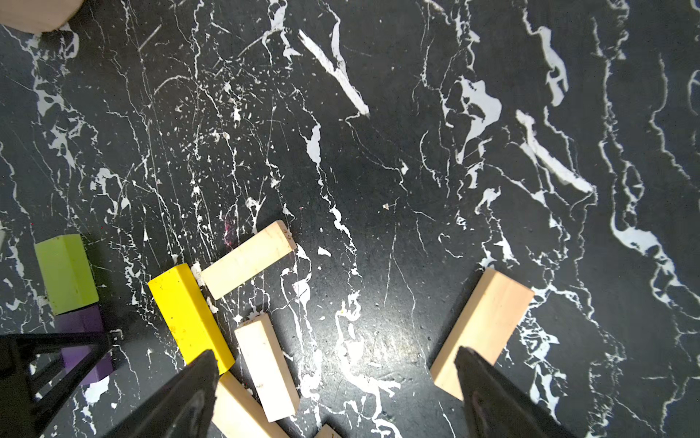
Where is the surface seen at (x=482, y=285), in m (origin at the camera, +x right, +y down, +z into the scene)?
(0.104, 0.043, 0.178)

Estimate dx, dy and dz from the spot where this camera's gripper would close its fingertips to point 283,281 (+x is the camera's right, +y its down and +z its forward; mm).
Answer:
(-47, -4, 109)

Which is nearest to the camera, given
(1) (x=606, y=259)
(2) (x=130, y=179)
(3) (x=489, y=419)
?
(3) (x=489, y=419)

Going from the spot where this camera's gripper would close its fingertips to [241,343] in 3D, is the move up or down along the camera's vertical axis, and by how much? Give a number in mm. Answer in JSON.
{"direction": "down", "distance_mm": 40}

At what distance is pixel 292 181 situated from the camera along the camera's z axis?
0.198 meters

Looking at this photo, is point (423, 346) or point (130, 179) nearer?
point (423, 346)

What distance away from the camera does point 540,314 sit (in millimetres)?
183

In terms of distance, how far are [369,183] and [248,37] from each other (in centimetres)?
14.6

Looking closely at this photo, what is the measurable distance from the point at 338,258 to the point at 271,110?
0.407 ft

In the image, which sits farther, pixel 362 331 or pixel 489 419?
pixel 362 331

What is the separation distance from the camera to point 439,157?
185 millimetres

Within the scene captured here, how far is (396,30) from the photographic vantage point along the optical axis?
18.3 cm

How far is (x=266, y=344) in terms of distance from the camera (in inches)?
7.62

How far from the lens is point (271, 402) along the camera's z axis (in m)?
0.196

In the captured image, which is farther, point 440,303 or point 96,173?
point 96,173

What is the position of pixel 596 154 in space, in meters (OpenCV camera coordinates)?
(0.182, -0.044, 0.173)

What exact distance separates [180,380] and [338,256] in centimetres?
13.4

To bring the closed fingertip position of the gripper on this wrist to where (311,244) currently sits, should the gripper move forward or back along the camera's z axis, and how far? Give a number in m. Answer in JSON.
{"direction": "forward", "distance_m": 0.104}

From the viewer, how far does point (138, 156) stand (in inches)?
8.36

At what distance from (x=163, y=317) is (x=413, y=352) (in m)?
0.218

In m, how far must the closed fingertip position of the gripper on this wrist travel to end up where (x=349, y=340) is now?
0.112

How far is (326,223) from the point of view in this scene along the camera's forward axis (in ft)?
0.647

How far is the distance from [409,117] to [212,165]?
163 mm

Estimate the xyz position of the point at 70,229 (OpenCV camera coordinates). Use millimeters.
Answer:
(-246, 7, 224)

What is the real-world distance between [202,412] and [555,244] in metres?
0.230

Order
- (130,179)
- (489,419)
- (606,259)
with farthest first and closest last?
(130,179) → (606,259) → (489,419)

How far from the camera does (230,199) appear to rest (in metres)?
0.205
